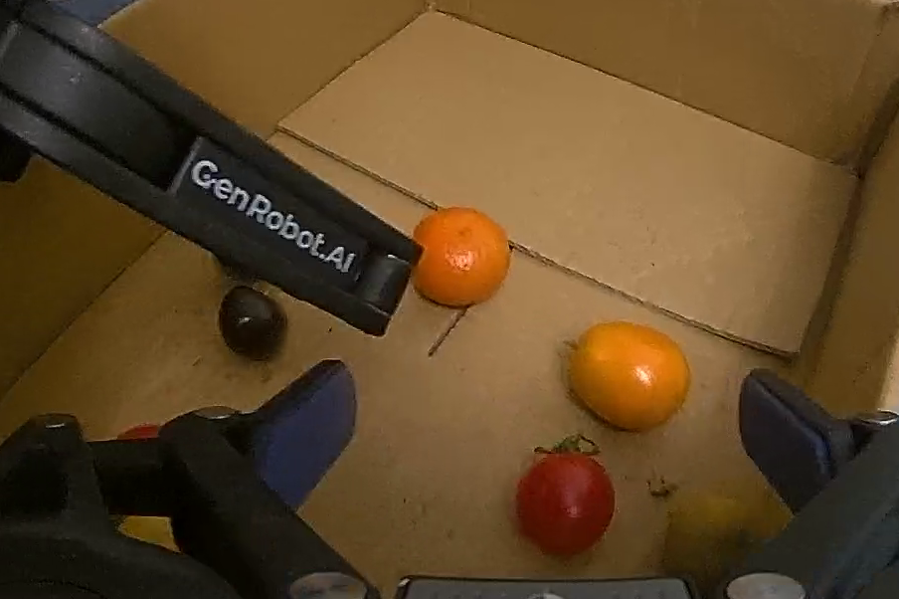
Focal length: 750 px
**Question:** With the gripper camera fixed, should the box located at (701, 124) be shifted right or left to centre it horizontally?
[A] right [B] left
**Answer:** [B]

**Question:** Going by the image alone, is the red tomato located at (563, 498) on the right or the left of the box located at (701, 124)?
[A] right [B] left
**Answer:** [B]

**Question:** Judging by the photo, is the red tomato located at (563, 498) more to the left or more to the right than the dark fruit located at (254, 326)?
[A] right [B] left
**Answer:** [A]

